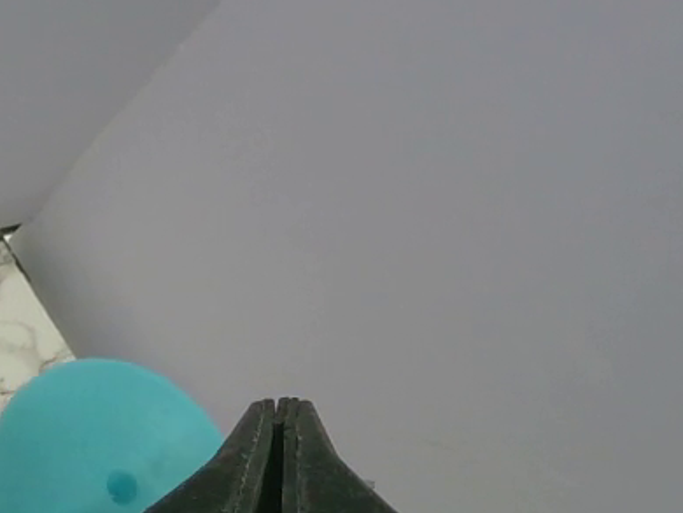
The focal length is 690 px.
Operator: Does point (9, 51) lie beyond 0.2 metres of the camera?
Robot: yep
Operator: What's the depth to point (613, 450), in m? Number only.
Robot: 0.394
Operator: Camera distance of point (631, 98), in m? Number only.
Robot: 0.364
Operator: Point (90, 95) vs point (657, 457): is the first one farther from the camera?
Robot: yep
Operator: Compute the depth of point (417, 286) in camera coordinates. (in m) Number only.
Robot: 0.429
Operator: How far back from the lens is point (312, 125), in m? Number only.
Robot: 0.441
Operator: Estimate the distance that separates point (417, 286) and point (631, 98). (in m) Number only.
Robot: 0.155
